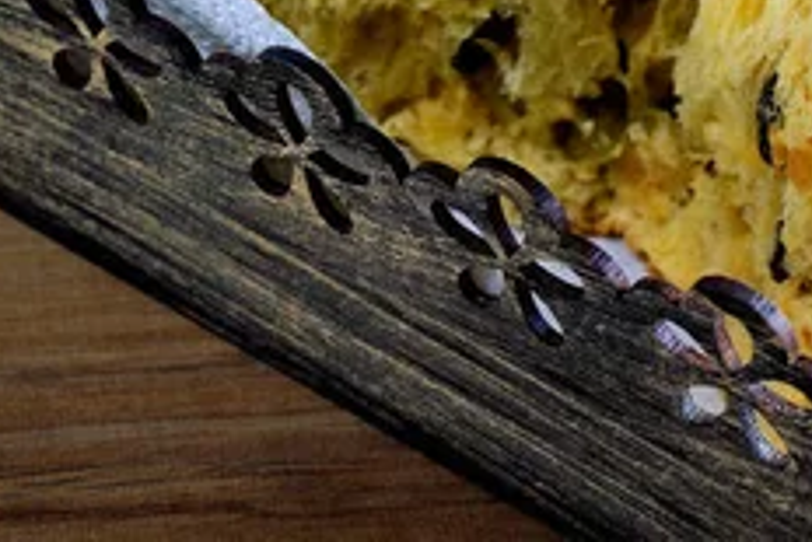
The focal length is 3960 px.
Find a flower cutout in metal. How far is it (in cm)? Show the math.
Pixel: (743, 368)
Edge pixels: (673, 291), (792, 459)
Span in pixels = √((792 − 673)² + (459 − 291)²) = 206 px
Real span ≈ 2.7 cm
Depth = focal length × real span / span in pixels = 3960 × 2.7 / 206 = 51.9 cm
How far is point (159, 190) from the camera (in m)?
0.59
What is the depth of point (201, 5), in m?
0.58
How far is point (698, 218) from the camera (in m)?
0.60
